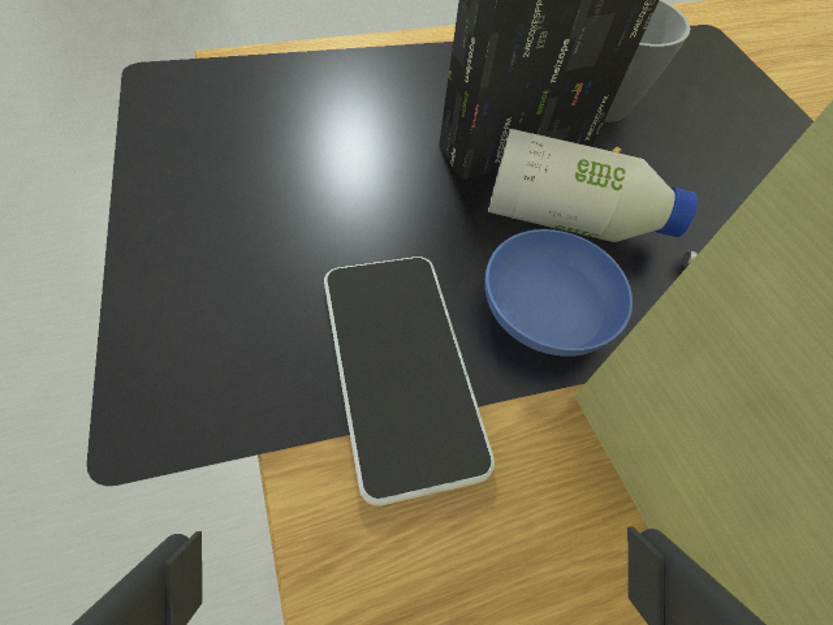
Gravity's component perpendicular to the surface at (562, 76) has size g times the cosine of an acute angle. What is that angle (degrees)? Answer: 90
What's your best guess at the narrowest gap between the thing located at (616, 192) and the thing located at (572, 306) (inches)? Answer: 0.3
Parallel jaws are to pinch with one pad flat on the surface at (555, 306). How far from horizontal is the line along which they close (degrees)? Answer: 90
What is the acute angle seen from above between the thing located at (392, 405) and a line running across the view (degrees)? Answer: 77
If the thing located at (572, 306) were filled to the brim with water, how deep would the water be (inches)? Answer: 0.7
